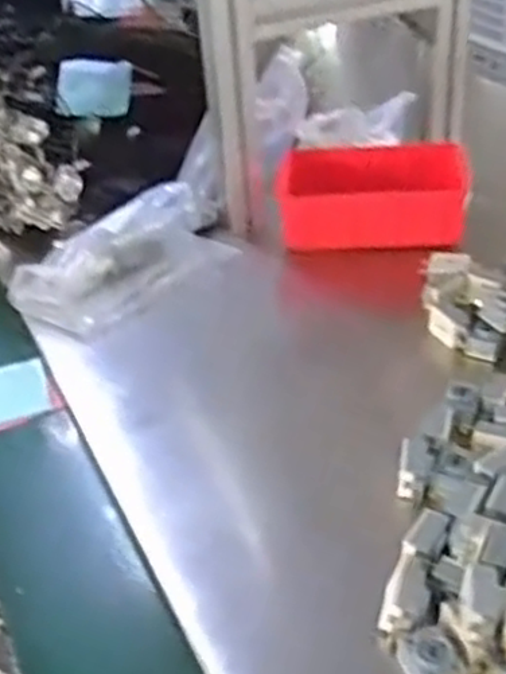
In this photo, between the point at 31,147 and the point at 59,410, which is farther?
the point at 31,147

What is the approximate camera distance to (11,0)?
5.896 ft

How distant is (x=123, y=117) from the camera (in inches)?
46.82

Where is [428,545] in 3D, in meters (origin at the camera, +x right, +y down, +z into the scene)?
(0.114, 0.135, 0.555)

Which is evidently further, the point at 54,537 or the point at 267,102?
the point at 267,102

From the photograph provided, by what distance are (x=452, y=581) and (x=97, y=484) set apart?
0.952ft

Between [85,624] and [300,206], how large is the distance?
0.568m

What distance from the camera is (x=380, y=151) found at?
3.296ft

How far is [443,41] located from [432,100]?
6.9cm

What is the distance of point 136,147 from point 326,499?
1.728 ft

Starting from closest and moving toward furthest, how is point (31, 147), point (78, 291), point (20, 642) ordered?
point (20, 642) < point (78, 291) < point (31, 147)

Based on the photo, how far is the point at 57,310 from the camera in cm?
88.7

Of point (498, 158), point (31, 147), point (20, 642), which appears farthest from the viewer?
point (498, 158)

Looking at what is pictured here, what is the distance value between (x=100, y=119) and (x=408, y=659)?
0.857 metres

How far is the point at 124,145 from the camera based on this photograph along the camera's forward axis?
119.2cm

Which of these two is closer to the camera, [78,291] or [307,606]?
[78,291]

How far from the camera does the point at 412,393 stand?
1044mm

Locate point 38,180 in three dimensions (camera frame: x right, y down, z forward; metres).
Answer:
(-0.234, -0.168, 0.986)

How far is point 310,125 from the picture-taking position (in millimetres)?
1027

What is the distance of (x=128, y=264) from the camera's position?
3.123 ft

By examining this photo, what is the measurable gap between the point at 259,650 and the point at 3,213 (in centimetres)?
64.5

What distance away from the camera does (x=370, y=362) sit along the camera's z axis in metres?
1.084

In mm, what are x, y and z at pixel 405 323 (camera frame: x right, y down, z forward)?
(181, -15, 1040)
